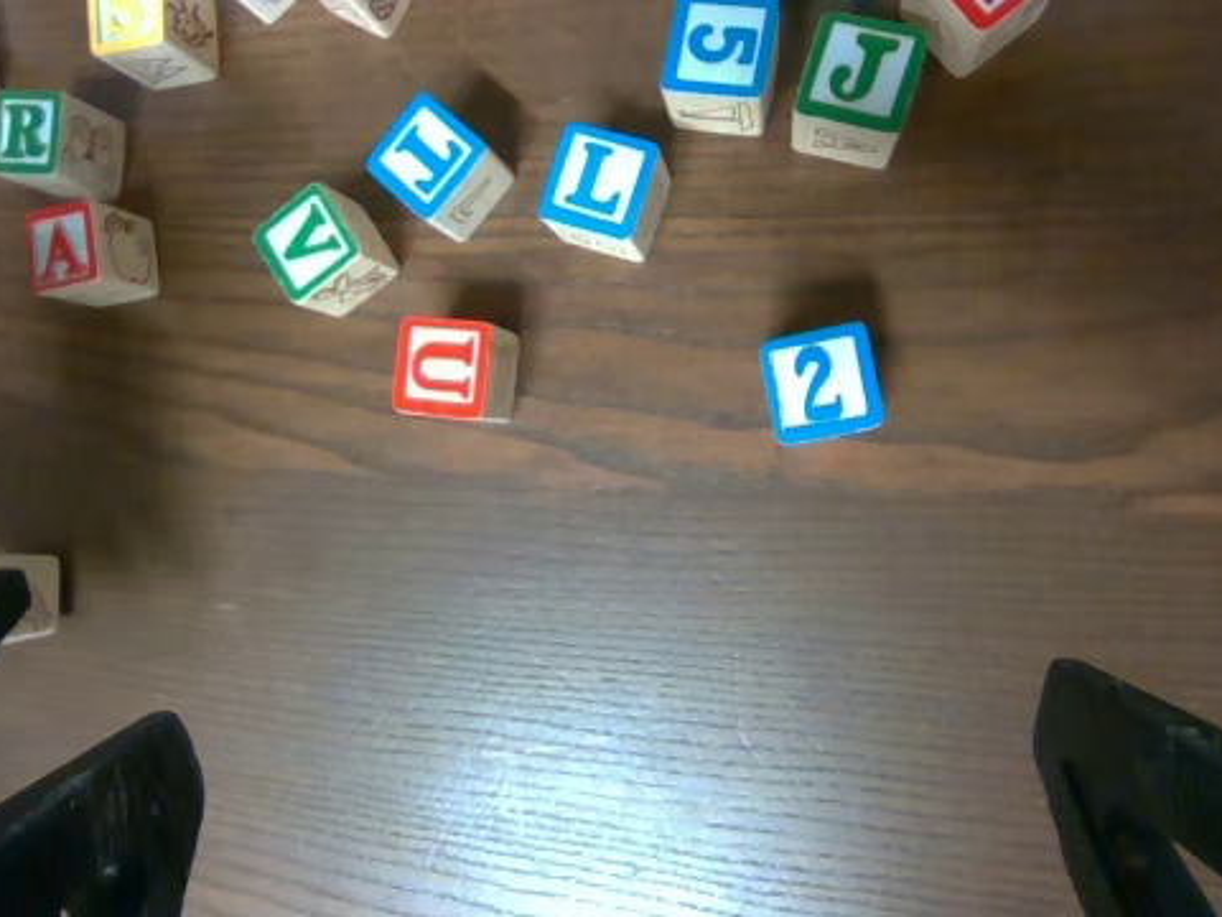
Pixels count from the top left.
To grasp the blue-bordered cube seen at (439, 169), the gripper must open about 0.040 m.
